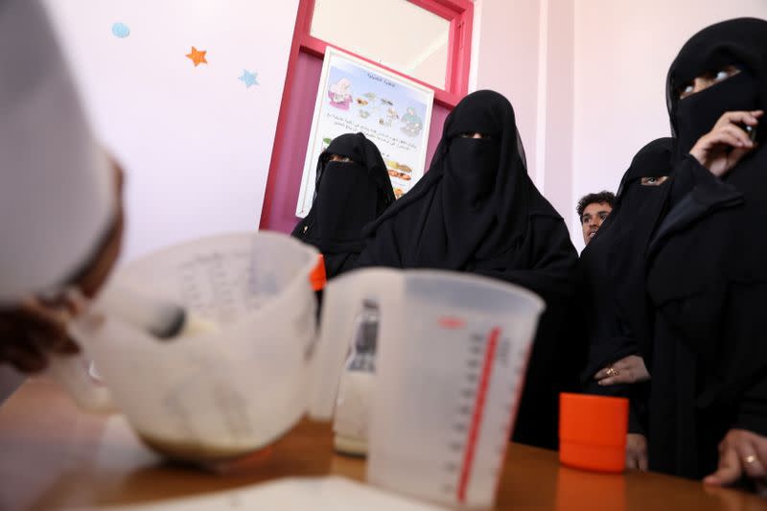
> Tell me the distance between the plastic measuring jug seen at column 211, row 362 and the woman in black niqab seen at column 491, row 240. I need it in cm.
Around 79.9cm, point to point.
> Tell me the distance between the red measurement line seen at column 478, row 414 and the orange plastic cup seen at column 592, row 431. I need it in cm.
Around 26.7cm, point to point.
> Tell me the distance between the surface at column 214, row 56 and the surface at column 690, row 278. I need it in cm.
Around 128.3cm, point to point.
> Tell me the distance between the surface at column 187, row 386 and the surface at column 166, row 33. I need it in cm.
Around 137.7cm, point to point.
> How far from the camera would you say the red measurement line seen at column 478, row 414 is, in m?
0.465m.
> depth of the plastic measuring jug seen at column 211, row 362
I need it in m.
Somewhere near 0.451m.
